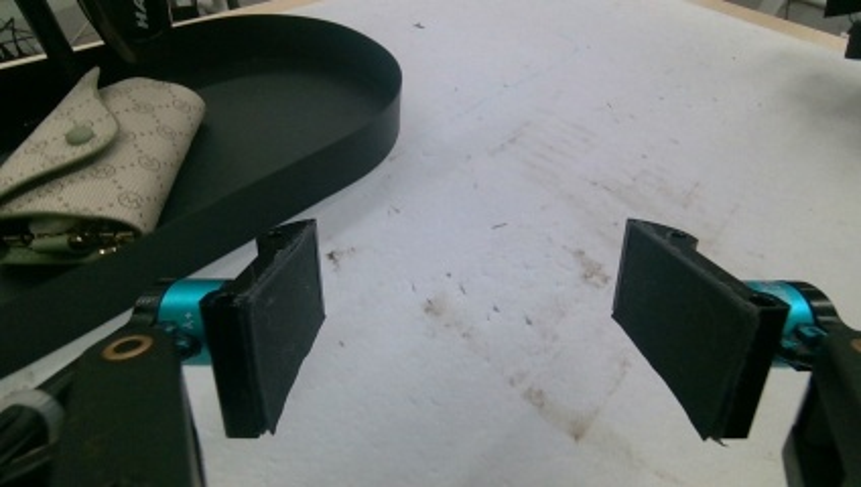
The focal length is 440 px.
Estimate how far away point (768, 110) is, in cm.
31.8
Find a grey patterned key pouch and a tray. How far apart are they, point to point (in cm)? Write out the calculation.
Grey patterned key pouch: pixel (88, 175), depth ≈ 18.0 cm
Tray: pixel (295, 78), depth ≈ 29.5 cm
Offset across the image ≈ 9.7 cm
Depth offset = 29.5 − 18.0 = 11.5 cm
Total distance = √(offset across the image² + depth offset²) = √(9.7² + 11.5²) = 15.0 cm
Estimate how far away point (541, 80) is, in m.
0.321
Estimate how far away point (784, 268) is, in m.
0.212
